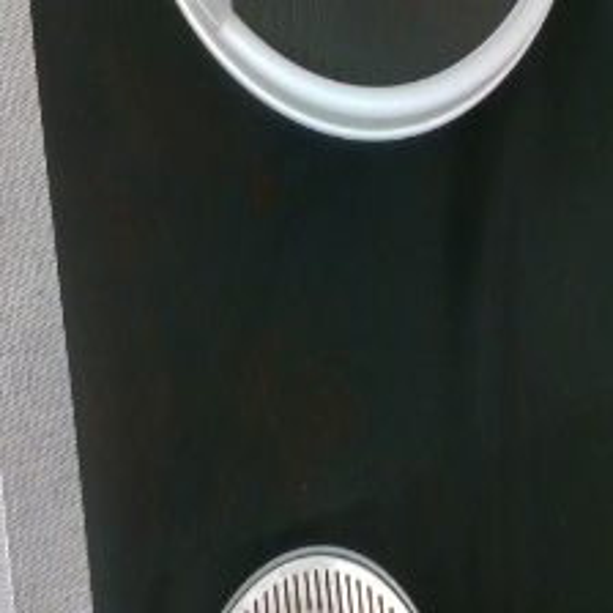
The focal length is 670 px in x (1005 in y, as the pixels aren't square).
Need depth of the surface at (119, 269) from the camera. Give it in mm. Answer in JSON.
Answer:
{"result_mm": 402}
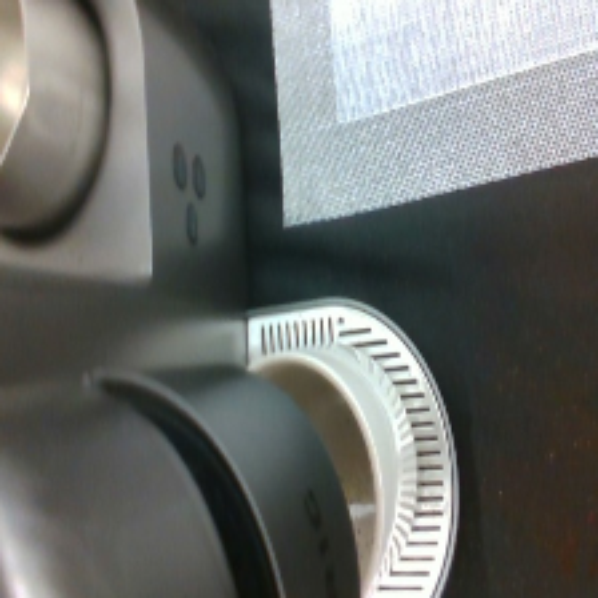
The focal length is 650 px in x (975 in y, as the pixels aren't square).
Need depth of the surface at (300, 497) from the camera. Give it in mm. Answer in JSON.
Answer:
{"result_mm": 185}
